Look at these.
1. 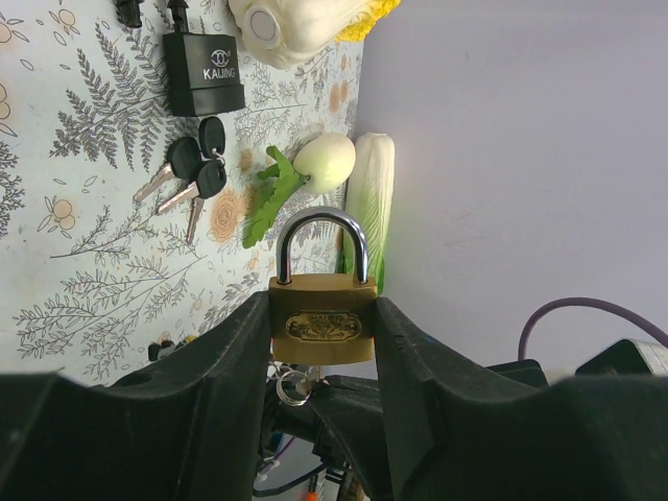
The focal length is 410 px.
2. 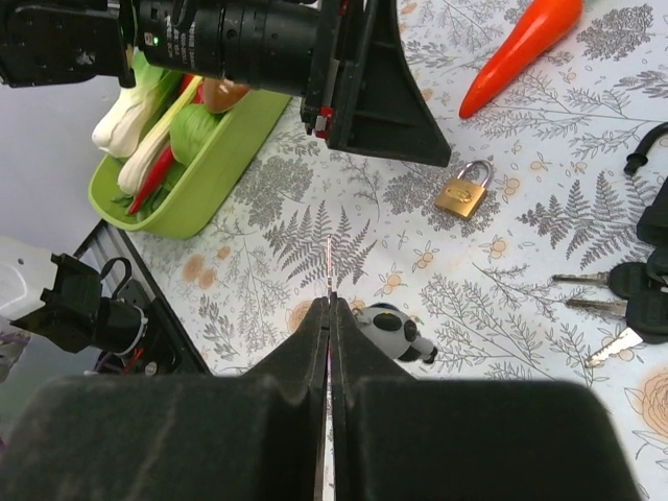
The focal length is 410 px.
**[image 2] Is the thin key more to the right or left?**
right

